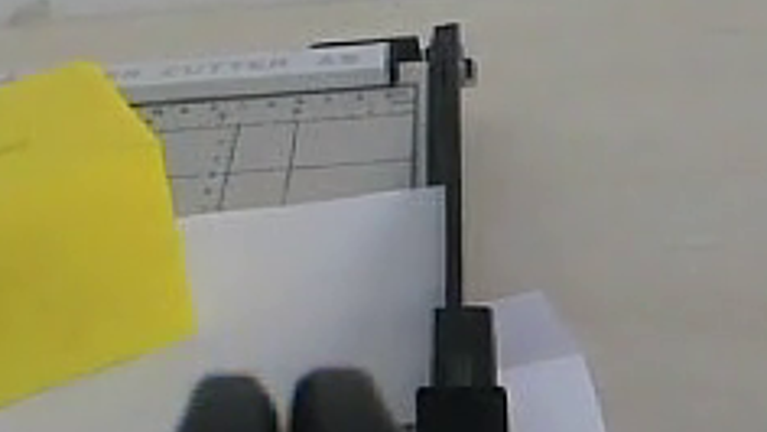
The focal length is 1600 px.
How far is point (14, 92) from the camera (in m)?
0.440
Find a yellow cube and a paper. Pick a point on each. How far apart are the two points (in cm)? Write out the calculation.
Yellow cube: pixel (40, 199), depth ≈ 39.9 cm
Paper: pixel (307, 287), depth ≈ 44.4 cm
Gap in the image plane ≈ 7.3 cm
Depth gap = 44.4 - 39.9 = 4.5 cm
Total distance = √(gap in the image plane² + depth gap²) = √(7.3² + 4.5²) = 8.6 cm
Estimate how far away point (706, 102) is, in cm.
58.0
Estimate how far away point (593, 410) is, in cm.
43.9
